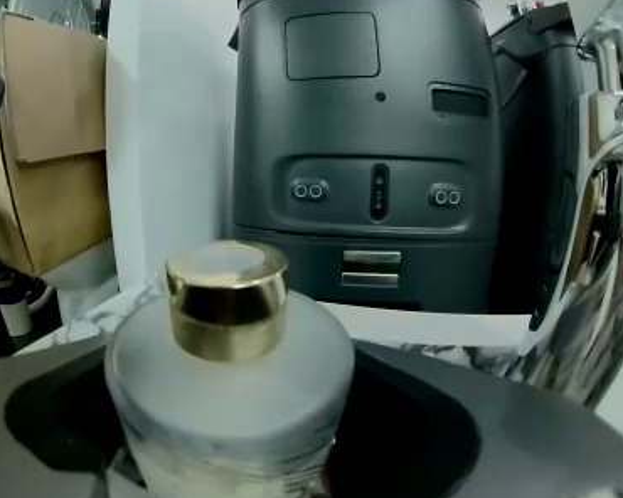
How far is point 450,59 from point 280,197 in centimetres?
38.4

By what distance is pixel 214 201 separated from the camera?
691mm

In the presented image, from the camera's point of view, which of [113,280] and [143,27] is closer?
[143,27]

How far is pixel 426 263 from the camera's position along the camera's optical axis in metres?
0.45

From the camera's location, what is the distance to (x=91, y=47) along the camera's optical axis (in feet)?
0.93

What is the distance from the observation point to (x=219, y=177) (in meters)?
0.71

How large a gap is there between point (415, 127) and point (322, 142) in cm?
15.4

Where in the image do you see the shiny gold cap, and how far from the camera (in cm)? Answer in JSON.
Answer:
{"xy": [228, 305], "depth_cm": 6.6}

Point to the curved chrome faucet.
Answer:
(607,233)

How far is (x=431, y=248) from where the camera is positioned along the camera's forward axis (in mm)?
447

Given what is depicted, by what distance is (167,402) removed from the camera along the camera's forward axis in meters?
0.06

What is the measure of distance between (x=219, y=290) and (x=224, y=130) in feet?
2.53

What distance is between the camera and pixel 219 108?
2.125ft

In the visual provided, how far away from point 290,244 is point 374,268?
15.0 cm

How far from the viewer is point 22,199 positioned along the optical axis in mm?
241

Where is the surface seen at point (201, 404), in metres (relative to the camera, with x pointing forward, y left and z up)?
(0.063, 0.028, -0.045)

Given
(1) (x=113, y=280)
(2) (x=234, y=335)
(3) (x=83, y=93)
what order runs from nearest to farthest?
(2) (x=234, y=335) < (3) (x=83, y=93) < (1) (x=113, y=280)

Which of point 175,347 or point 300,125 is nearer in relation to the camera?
point 175,347

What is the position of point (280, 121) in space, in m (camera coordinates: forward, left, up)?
(0.411, 0.046, 0.219)
